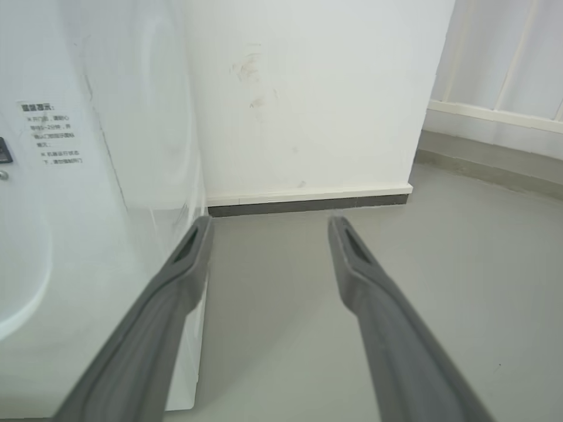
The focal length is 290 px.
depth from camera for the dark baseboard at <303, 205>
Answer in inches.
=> Roughly 40.0 in.
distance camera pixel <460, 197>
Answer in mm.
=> 1106 mm or so.
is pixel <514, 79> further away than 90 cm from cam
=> yes
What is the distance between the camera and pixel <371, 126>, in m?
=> It's about 0.896 m away.
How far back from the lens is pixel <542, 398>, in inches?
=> The camera is 20.8 in from pixel <542, 398>.
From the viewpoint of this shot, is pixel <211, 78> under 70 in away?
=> yes
